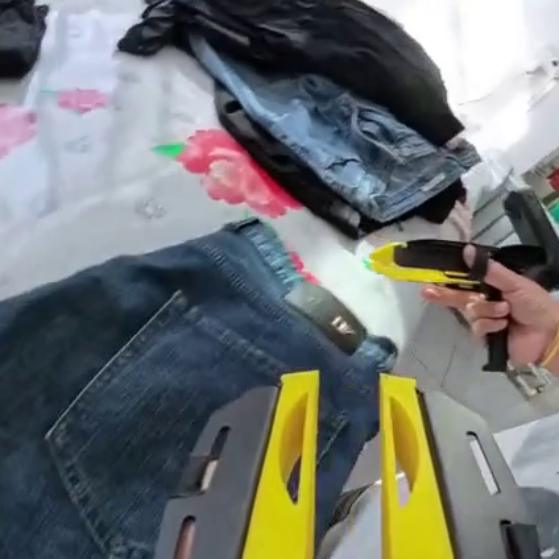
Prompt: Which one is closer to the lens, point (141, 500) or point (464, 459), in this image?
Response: point (464, 459)

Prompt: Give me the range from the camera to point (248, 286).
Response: 0.338 metres

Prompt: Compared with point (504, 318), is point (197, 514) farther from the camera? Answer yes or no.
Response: no

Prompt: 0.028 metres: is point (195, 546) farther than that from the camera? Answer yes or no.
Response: yes

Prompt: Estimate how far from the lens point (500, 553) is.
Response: 0.050 metres

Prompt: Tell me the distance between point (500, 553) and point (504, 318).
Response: 0.312 metres

